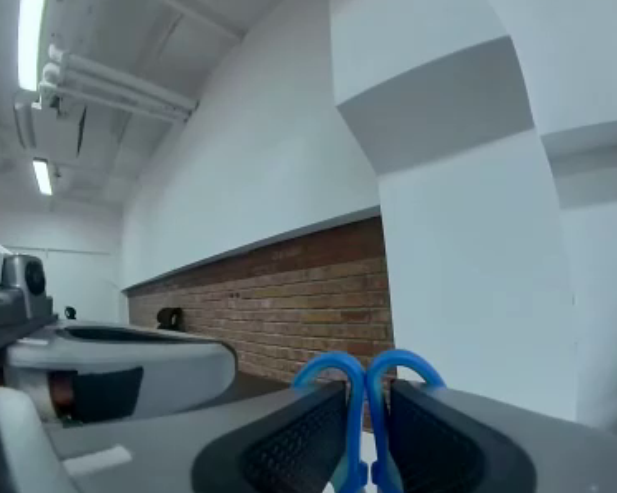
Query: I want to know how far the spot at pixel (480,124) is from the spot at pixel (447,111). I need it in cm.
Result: Looks like 8.2cm.
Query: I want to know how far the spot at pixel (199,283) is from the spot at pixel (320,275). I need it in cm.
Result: Looks like 121.9cm.
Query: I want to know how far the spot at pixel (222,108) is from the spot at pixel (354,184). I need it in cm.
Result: Looks like 137.6cm.
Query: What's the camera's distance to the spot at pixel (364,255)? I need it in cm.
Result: Around 89.0cm.
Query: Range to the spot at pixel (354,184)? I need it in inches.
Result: Roughly 30.5in from the viewpoint.
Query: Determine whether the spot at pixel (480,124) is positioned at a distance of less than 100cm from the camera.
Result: yes
